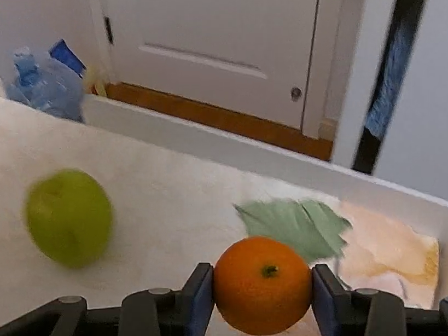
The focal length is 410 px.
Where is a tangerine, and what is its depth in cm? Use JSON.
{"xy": [261, 285], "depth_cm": 12.5}
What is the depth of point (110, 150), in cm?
28.0
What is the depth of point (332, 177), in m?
0.235
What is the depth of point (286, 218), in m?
0.244
